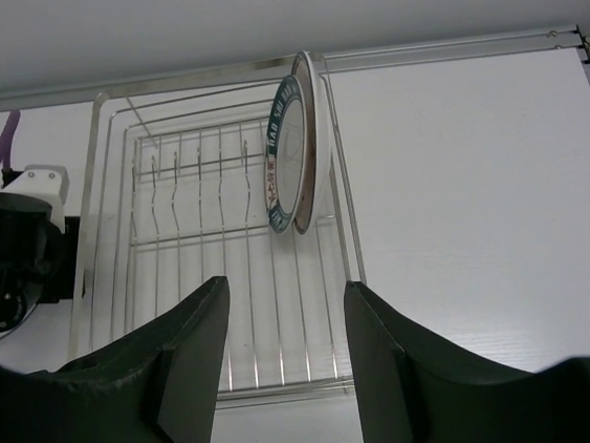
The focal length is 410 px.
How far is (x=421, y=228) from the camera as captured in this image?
52.3 cm

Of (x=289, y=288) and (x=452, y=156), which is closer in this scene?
(x=289, y=288)

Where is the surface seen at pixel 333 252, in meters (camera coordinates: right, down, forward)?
(0.049, 0.039, 0.523)

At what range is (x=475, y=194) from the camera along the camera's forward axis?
532 mm

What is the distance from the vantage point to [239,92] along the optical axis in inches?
25.83

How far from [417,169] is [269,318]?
277mm

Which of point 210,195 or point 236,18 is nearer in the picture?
point 210,195

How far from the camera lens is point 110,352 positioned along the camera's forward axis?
0.269ft

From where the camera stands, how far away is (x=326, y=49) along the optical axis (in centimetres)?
69.5

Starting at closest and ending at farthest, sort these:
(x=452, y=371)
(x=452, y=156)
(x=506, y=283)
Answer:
(x=452, y=371), (x=506, y=283), (x=452, y=156)

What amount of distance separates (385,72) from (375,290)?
0.339 m

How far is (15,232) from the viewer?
343mm

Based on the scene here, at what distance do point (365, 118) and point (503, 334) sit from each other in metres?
0.338

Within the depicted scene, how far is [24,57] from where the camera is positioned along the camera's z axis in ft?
2.237

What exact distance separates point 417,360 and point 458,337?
0.434 metres

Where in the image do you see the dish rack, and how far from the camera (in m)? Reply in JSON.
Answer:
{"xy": [201, 232], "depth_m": 0.559}

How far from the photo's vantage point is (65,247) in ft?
1.430

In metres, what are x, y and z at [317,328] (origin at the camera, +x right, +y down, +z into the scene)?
(0.026, 0.127, 0.488)
